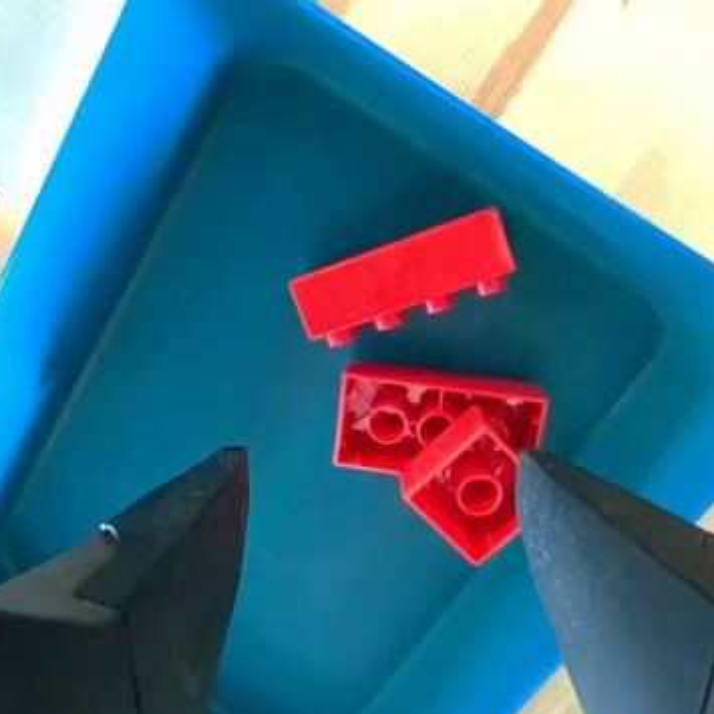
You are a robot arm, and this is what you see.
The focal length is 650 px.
Query: Is the glossy red studded plastic brick near (x=403, y=403) found on the right side of the jaws from the camera's view? Answer yes or no.
Result: Yes
Query: How far apart are the jaw tips and the blue tray near (x=264, y=151), in meters?
Result: 0.150 m
Query: Teleop check: in the wrist view, should I jog up or down to line up with the longer red block near (x=447, y=260), and how far, in meters?
Result: 0.020 m up
Query: Would the gripper still be short of the glossy red studded plastic brick near (x=403, y=403) after advancing 0.059 m in the direction it points? Answer yes or no.
Result: Yes
